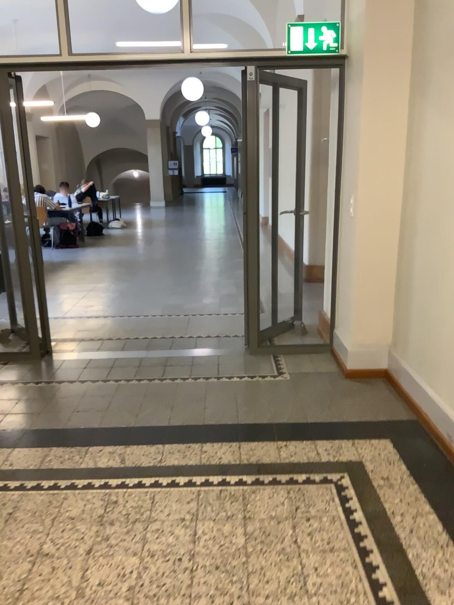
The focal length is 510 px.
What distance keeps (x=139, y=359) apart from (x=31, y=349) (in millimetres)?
960

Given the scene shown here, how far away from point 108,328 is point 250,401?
188 cm

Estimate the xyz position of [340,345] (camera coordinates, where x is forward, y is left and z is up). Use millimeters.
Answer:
(3744, -847, -364)

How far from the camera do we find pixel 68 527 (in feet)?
6.88

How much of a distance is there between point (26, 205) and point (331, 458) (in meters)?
2.90

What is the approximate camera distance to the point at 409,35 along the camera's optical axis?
299cm

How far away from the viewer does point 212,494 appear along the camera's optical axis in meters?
2.30

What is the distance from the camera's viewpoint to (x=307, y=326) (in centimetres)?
450

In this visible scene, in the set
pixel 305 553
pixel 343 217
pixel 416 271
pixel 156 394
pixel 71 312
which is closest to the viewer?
pixel 305 553

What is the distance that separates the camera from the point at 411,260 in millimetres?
3125

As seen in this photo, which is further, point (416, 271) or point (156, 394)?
point (156, 394)

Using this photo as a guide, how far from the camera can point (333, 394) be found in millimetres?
3234

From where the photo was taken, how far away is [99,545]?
1989mm

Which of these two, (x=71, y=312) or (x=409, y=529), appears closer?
(x=409, y=529)

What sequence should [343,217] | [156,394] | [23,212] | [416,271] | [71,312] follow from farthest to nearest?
[71,312]
[23,212]
[343,217]
[156,394]
[416,271]

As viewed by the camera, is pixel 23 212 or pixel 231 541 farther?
pixel 23 212

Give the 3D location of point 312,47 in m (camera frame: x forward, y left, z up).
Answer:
(3.45, -0.59, 1.70)

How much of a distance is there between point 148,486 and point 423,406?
159 cm

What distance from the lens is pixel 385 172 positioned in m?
3.20

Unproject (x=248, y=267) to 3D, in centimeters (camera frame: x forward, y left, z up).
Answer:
(386, -17, 22)

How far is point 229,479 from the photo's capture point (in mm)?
2396

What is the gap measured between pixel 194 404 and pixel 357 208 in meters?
1.65

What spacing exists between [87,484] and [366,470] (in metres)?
1.33
